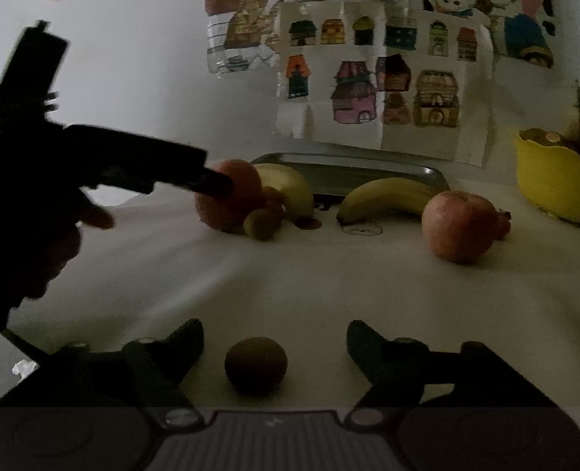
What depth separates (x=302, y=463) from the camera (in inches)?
1.62

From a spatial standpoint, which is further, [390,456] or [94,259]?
[94,259]

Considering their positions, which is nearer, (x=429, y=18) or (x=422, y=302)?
(x=422, y=302)

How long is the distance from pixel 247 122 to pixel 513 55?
52.0 cm

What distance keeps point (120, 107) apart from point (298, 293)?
25.81 inches

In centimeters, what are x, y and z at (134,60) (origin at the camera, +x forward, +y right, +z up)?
(56.1, -33.6, 39.3)

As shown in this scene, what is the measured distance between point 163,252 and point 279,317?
0.146 m

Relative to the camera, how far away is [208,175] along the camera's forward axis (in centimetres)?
20.3

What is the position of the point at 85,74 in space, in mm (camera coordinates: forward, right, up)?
(603, -509, 416)

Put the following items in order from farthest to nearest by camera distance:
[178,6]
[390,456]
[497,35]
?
[178,6] → [497,35] → [390,456]

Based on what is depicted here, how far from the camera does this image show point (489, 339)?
0.574 ft

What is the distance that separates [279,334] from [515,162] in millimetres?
535

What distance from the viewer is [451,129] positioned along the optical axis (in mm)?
474

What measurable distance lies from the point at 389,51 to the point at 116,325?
0.531 m

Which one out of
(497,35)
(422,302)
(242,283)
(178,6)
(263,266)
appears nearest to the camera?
(422,302)

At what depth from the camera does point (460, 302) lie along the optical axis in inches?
8.38

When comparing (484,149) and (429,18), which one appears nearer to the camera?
(429,18)

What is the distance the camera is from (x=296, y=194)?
333 millimetres

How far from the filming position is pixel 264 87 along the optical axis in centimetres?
53.5

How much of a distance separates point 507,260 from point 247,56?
524 millimetres

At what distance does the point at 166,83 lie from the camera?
0.572 metres

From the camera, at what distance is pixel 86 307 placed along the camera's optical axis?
207mm

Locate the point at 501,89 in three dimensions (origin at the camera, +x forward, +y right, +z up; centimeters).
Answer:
(41.8, 37.2, 25.8)
